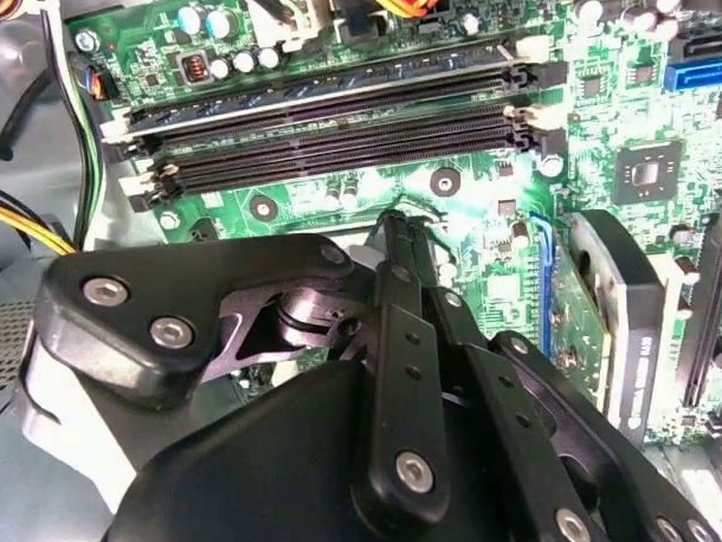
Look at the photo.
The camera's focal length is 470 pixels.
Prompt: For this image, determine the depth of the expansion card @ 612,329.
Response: about 12.8 centimetres

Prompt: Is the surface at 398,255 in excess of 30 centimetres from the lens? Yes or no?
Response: no

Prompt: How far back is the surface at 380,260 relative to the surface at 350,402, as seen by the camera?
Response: about 4.8 centimetres

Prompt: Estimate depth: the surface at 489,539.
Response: about 6.6 centimetres

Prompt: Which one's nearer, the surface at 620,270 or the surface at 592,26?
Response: the surface at 620,270

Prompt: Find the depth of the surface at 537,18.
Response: about 14.7 centimetres

